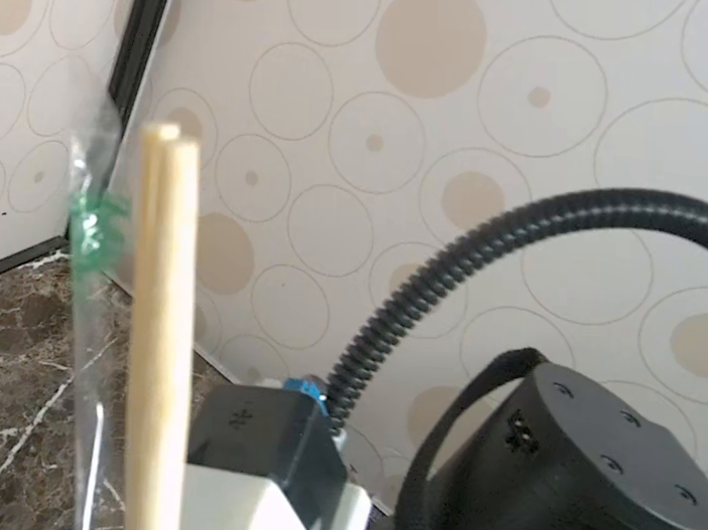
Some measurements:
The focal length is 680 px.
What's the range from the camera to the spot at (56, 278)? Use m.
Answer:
From the viewpoint of this photo, the spot at (56, 278) is 0.823 metres away.
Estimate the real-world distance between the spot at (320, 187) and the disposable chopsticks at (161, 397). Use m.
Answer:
Measured in 3D, the distance from the spot at (320, 187) to the disposable chopsticks at (161, 397) is 0.754 metres.
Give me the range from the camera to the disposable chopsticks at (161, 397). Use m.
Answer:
The camera sees the disposable chopsticks at (161, 397) at a depth of 0.061 metres.
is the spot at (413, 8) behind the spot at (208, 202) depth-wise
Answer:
Nope
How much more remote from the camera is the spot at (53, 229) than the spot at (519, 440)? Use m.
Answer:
With the spot at (519, 440) set to zero depth, the spot at (53, 229) sits at 0.658 metres.
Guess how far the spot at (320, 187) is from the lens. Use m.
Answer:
The distance between the camera and the spot at (320, 187) comes out to 0.808 metres.
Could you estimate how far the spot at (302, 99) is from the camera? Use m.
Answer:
Looking through the camera, the spot at (302, 99) is about 0.785 metres away.
